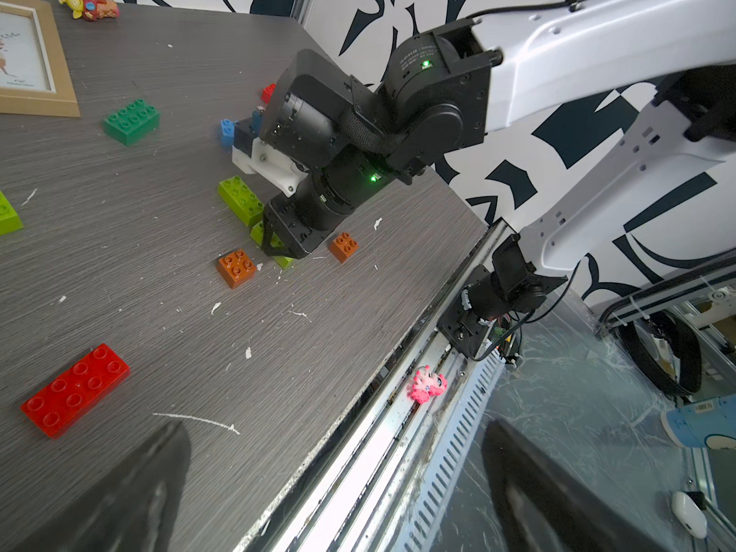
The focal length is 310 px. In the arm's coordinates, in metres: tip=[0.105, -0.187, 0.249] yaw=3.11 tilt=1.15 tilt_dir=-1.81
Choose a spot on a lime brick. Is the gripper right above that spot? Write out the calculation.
Lime brick: pixel (235, 192)
Where the gripper would land: (217, 483)
Offset right in the image ≈ -0.045 m (measured in the arm's xy plane; from this camera angle, the point appears right of the landing spot)
Offset up in the image ≈ 0.301 m
Image right, in the arm's axes = (cos(yaw), sin(yaw)) = (cos(3.11), sin(3.11)) = (-1.000, 0.032)
Image up, in the arm's axes = (-sin(yaw), cos(yaw)) = (-0.032, -1.000)
Move = offset right · image right + offset up · image up = -0.045 · (-1.000, 0.032) + 0.301 · (-0.032, -1.000) = (0.035, -0.302) m
Target = tip + move = (0.105, -0.187) + (0.035, -0.302) = (0.140, -0.489) m
Distance to move = √(0.035² + (-0.302)²) = 0.304 m
Lined up (within 0.02 m)? 0.304 ≥ 0.02, so no
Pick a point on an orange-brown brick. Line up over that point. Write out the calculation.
Orange-brown brick: pixel (235, 267)
Where the gripper would land: (217, 483)
Offset right in the image ≈ -0.025 m (measured in the arm's xy plane; from this camera angle, the point appears right of the landing spot)
Offset up in the image ≈ 0.193 m
Image right, in the arm's axes = (cos(yaw), sin(yaw)) = (cos(3.11), sin(3.11)) = (-1.000, 0.032)
Image up, in the arm's axes = (-sin(yaw), cos(yaw)) = (-0.032, -1.000)
Move = offset right · image right + offset up · image up = -0.025 · (-1.000, 0.032) + 0.193 · (-0.032, -1.000) = (0.019, -0.194) m
Target = tip + move = (0.105, -0.187) + (0.019, -0.194) = (0.124, -0.381) m
Distance to move = √(0.019² + (-0.194)²) = 0.195 m
Lined up before the move (within 0.02 m)? 0.195 ≥ 0.02, so no
